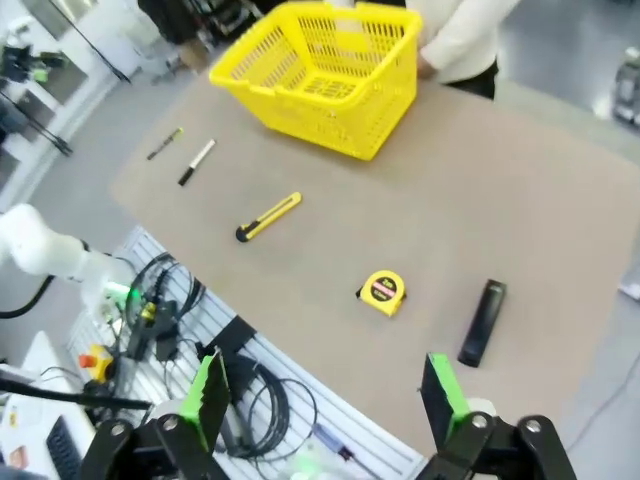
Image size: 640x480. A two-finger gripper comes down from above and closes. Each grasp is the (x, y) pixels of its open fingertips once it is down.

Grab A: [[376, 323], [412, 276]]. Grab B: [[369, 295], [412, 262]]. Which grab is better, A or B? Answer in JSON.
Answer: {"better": "A", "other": "finger_hits_object"}

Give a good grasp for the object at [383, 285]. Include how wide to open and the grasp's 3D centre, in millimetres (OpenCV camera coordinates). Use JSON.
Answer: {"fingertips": [[359, 306], [406, 276]], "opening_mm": 84, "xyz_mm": [94, 66, 539]}

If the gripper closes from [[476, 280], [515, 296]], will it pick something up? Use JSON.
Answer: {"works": false, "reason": "off_balance"}

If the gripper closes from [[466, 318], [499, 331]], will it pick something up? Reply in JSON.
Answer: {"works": true}

